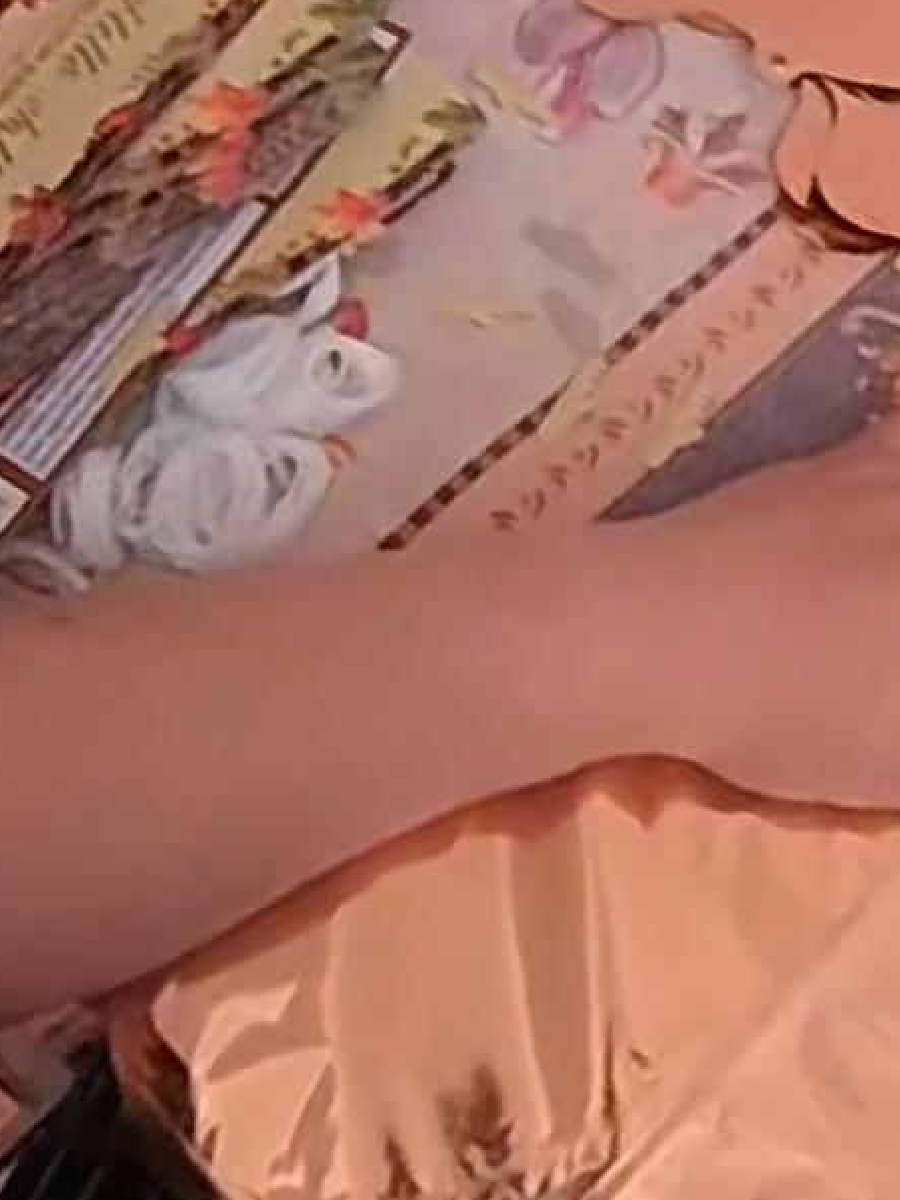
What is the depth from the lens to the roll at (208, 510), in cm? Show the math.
Opposite edges: (49, 503), (330, 484)
Physical span parallel to the image plane ≈ 7.0 cm
Span in the image = √((330 − 49)² + (503 − 484)²) = 282 px
Focal length ≈ 1540 px
Distance from the camera = focal length × physical span / span in the image = 1540 × 7.0 / 282 = 38.2 cm
